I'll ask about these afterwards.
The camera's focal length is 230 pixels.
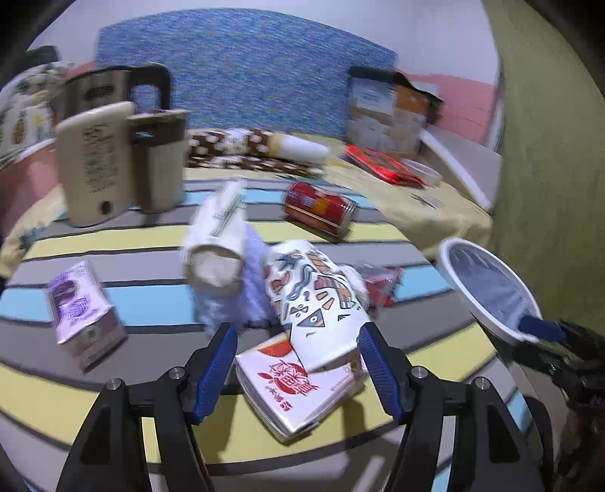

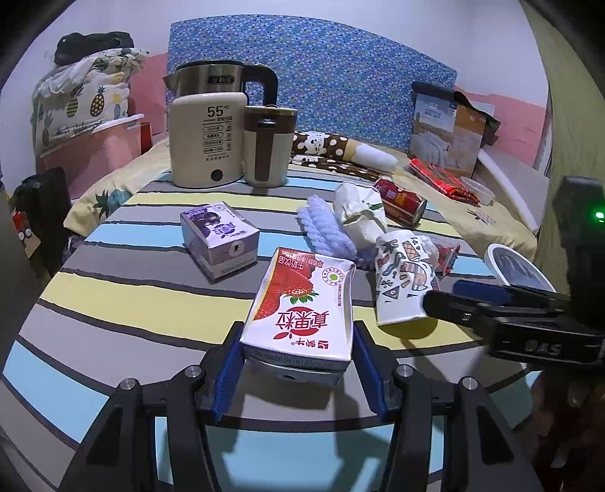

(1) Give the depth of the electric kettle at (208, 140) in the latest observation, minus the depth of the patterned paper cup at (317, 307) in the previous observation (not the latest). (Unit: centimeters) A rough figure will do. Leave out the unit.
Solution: 17
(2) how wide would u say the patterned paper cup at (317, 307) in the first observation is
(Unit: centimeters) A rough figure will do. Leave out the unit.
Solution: 5
